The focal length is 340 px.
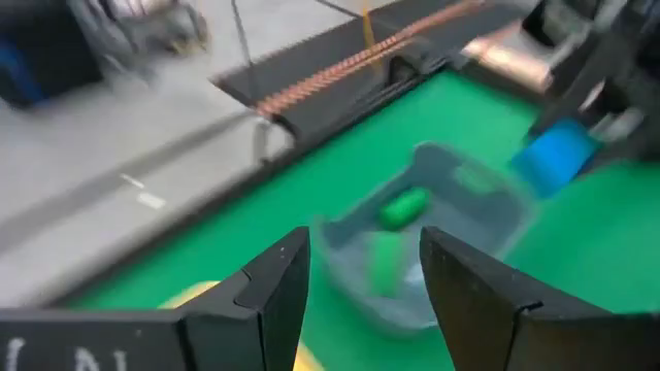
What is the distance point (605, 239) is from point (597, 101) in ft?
0.929

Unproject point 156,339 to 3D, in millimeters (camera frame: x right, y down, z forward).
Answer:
(-19, 16, 36)

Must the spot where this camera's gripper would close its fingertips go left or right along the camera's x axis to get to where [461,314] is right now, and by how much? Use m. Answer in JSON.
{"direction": "right", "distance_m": 0.020}

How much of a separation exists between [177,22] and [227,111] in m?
1.272

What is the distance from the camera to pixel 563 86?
0.812 ft

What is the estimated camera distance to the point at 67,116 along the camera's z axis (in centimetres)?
193.9

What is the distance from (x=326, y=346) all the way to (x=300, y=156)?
26.3 cm

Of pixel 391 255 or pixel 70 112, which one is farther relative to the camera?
pixel 70 112

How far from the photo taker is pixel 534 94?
2.038 feet

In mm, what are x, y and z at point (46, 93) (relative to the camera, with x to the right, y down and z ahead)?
(-1715, -574, 1984)

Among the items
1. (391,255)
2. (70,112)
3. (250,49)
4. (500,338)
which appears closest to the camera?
(500,338)

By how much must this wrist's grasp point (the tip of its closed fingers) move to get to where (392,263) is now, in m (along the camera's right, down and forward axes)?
(0.054, 0.062, 0.253)

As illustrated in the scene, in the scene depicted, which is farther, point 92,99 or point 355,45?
point 355,45

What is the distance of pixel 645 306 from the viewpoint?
0.364 meters

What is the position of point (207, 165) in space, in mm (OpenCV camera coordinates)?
(-648, -122, 1731)

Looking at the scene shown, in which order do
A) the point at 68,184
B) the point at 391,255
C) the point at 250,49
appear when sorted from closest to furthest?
the point at 391,255 → the point at 68,184 → the point at 250,49

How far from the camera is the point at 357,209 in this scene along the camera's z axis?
374 mm

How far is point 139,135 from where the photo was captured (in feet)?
6.097

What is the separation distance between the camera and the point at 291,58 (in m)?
2.514

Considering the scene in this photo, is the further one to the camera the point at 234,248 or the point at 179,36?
the point at 179,36

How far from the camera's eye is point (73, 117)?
193.4 centimetres

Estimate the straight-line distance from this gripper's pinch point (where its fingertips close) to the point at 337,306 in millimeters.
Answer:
264

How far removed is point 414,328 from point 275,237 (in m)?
0.200

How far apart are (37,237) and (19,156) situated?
0.615m

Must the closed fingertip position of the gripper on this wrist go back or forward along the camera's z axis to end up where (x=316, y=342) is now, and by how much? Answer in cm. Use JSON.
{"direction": "forward", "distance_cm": 21.8}

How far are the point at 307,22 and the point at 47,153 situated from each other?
86.06 inches

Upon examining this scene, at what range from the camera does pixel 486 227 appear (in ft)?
1.302
